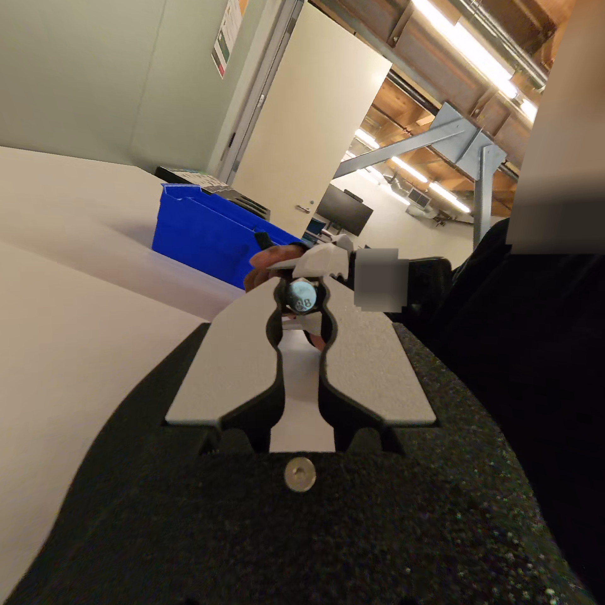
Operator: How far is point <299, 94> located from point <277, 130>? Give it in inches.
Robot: 14.1
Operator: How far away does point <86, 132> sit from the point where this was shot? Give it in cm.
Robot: 63.6
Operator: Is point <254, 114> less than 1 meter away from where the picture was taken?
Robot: No.
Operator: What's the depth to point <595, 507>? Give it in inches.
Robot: 7.1
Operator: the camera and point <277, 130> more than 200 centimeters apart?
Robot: Yes.
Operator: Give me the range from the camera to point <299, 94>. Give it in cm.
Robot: 239.3
